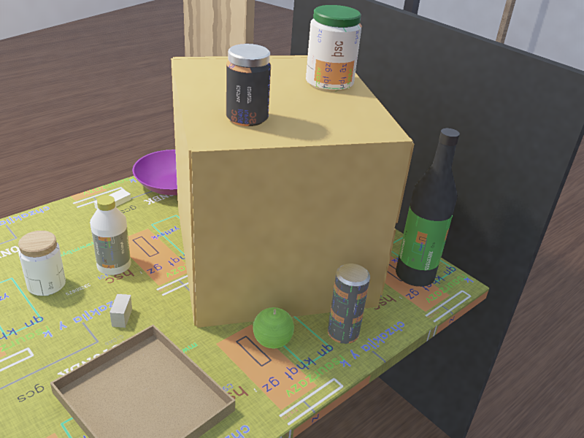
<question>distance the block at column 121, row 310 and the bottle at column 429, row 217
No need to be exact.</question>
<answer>538mm</answer>
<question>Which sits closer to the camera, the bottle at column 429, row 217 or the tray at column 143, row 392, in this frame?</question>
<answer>The tray</answer>
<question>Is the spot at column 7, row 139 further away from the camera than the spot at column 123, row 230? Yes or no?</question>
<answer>Yes</answer>
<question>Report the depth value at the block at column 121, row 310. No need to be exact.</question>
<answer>959mm</answer>
